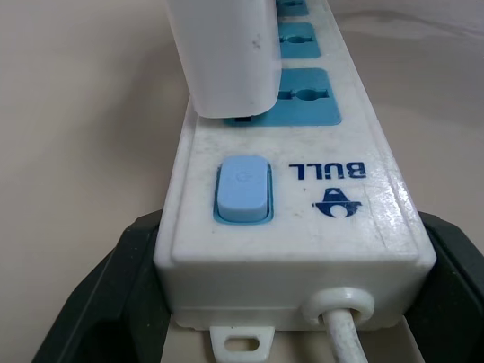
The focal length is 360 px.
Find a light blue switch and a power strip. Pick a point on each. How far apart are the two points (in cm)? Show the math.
Light blue switch: pixel (242, 192), depth ~ 7.6 cm
Power strip: pixel (324, 235), depth ~ 7.2 cm
Offset across the image ~ 1.9 cm
Depth offset = 7.6 - 7.2 = 0.4 cm
Distance = sqrt(offset across the image**2 + depth offset**2) = sqrt(1.9**2 + 0.4**2) = 1.9 cm
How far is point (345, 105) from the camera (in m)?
0.10
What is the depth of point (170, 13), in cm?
7.2
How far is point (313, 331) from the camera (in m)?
0.09
